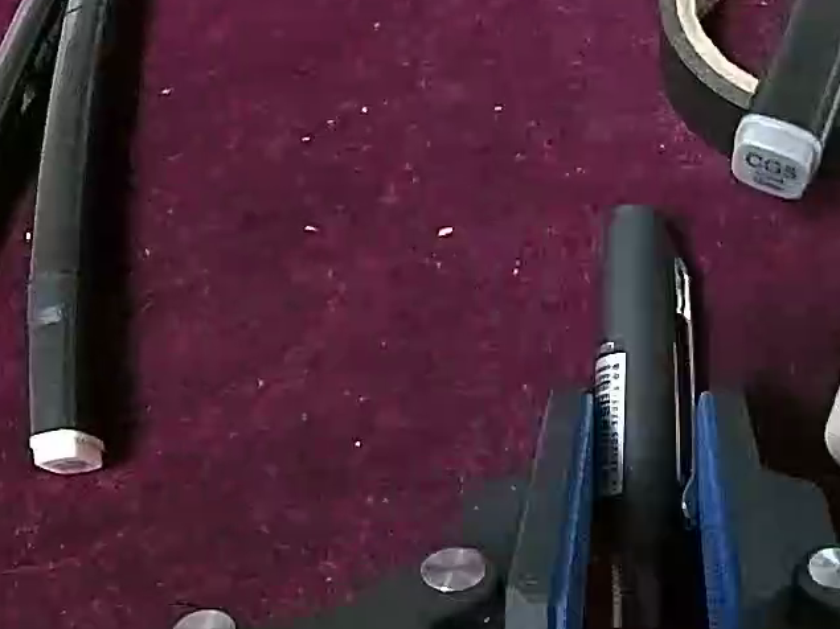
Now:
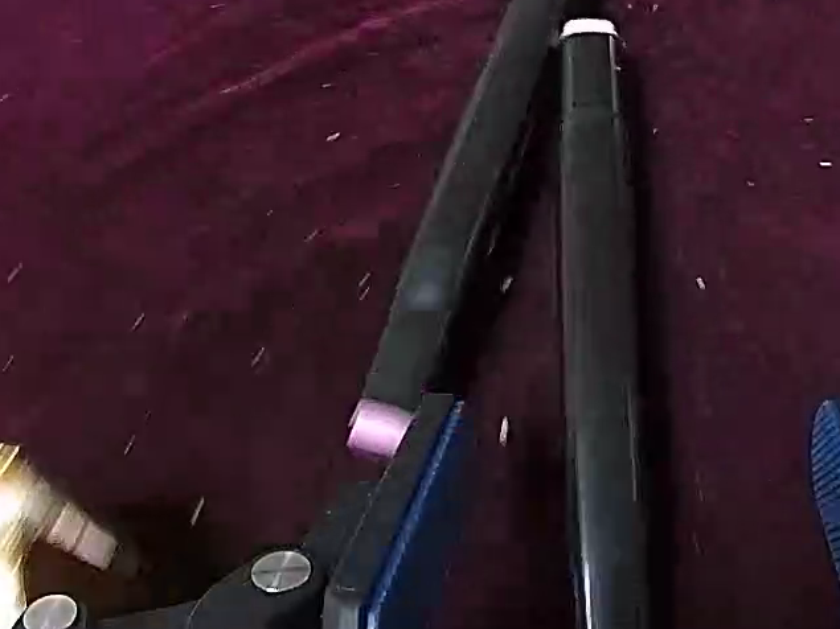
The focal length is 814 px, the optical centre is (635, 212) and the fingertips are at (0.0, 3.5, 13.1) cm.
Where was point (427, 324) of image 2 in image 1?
out of view
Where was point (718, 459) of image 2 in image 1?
[162, 231]
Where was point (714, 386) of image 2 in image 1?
[164, 167]
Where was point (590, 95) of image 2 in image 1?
out of view
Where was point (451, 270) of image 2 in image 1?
out of view
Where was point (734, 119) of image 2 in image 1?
out of view
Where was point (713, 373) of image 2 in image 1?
[165, 157]
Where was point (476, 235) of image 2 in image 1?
[9, 96]
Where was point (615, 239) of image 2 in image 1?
[88, 68]
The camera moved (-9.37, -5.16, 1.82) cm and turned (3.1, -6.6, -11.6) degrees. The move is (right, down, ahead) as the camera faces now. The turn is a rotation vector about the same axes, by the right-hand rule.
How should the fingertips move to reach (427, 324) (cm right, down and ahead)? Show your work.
Same point in image 1: out of view, so can't triangulate
Depth ≈ 14.1 cm
Right of the camera = (x − centre x) × depth / focal length = (427 − 635) × 14.1 / 814 = -3.6 cm
Down from the camera = (y − centre y) × depth / focal length = (324 − 212) × 14.1 / 814 = 1.9 cm
Offset = (right, down, depth) − fingertips = (-3.6, 1.9, 14.1) − (0.0, 3.5, 13.1) = (-3.6, -1.6, 1.0) cm
Would closing now pinch that exact spot? maybe
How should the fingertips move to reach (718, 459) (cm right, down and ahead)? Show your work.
Same point in image 1: (162, 231)
Lens distortion: too large to triangulate
Depth ≈ 13.9 cm
Right of the camera ≈ 1.5 cm
Down from the camera ≈ 4.4 cm
Offset = (right, down, depth) − fingertips = (1.5, 4.4, 13.9) − (0.0, 3.5, 13.1) = (1.5, 0.9, 0.8) cm
Would closing now pinch that exact spot? maybe
